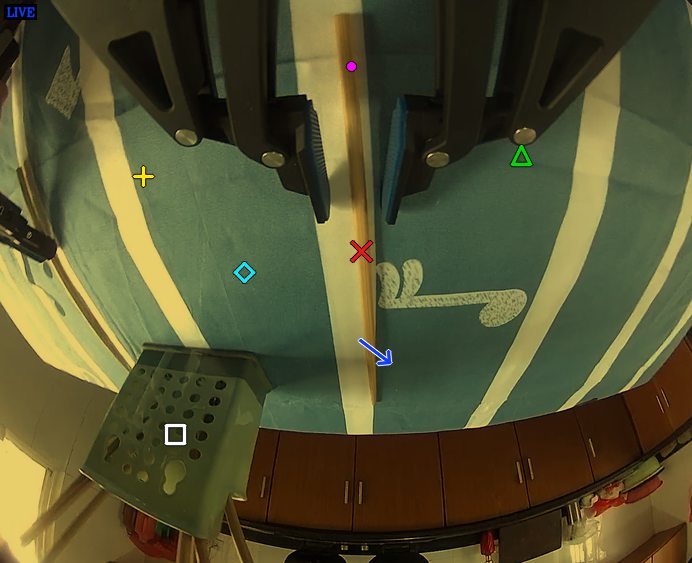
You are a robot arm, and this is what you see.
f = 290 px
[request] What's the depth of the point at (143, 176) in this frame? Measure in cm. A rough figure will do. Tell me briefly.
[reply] Approximately 12 cm.
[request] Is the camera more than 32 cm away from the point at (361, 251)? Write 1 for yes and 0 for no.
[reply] 0
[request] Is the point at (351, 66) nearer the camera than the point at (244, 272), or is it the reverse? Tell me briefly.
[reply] The point at (351, 66) is nearer the lens.
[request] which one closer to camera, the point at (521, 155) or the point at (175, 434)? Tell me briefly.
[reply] The point at (521, 155) is the nearer one.
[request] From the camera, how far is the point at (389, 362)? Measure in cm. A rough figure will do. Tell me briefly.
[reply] Depth: 20 cm.
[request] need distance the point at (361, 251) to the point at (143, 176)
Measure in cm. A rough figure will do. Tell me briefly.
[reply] The distance is about 13 cm.
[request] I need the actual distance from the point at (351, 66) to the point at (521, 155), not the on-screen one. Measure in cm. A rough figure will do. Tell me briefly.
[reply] About 8 cm, straight-line.
